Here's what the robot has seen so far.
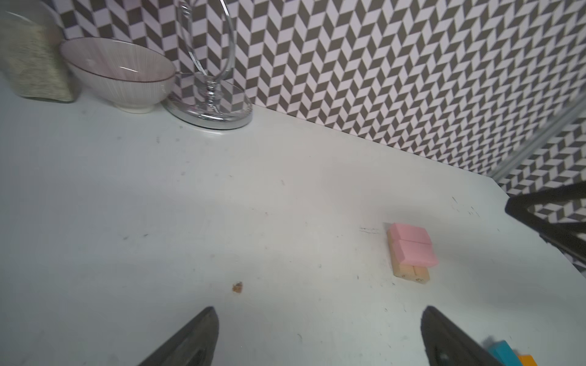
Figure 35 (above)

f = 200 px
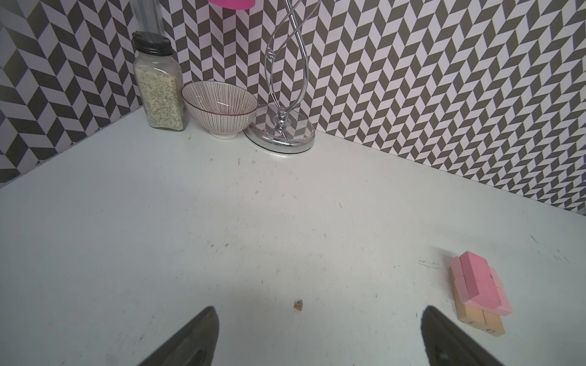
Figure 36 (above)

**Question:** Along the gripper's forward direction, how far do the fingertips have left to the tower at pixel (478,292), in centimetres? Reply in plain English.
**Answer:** Looking down the gripper's axis, the fingertips are behind the tower at pixel (478,292) by 10.7 cm.

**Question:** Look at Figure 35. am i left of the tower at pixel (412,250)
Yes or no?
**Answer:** yes

